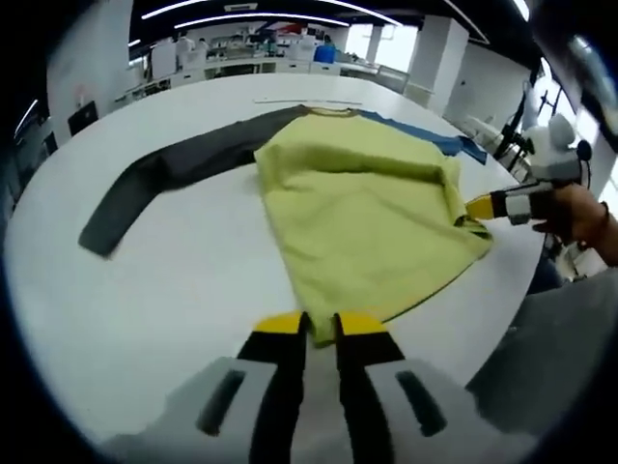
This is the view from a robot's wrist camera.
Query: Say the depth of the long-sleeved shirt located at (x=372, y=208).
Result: 0.200 m
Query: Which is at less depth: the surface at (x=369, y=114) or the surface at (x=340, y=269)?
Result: the surface at (x=340, y=269)
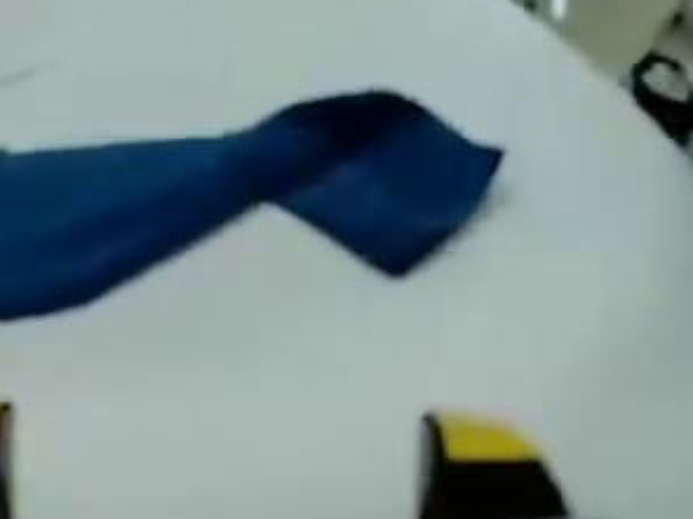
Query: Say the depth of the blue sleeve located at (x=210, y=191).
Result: 0.242 m
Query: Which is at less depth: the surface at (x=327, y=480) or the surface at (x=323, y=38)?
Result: the surface at (x=327, y=480)
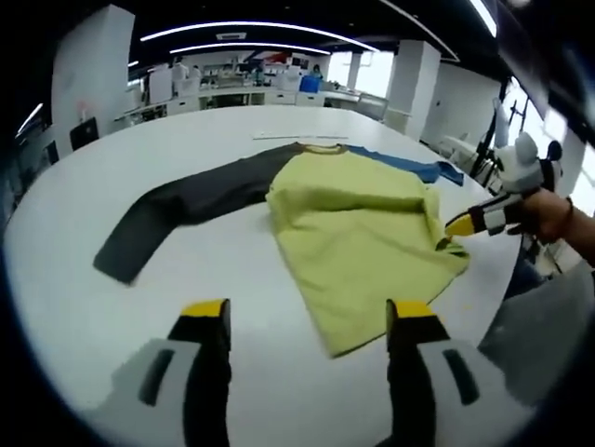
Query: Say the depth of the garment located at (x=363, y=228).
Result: 0.245 m
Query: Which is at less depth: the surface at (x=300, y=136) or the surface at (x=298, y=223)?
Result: the surface at (x=298, y=223)
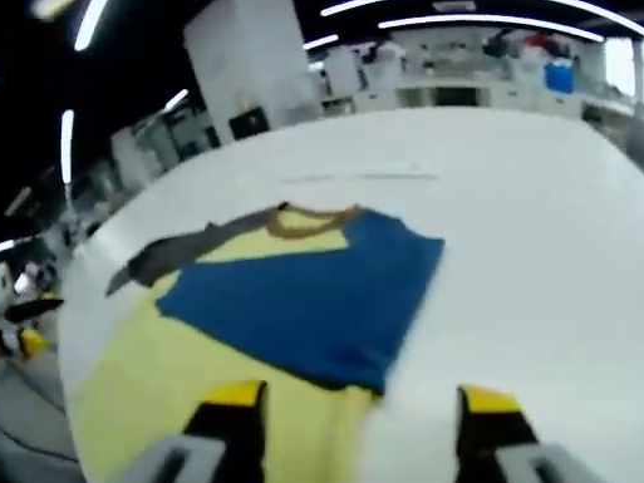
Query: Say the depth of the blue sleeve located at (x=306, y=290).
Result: 0.228 m
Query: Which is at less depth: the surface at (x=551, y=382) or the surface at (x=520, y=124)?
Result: the surface at (x=551, y=382)
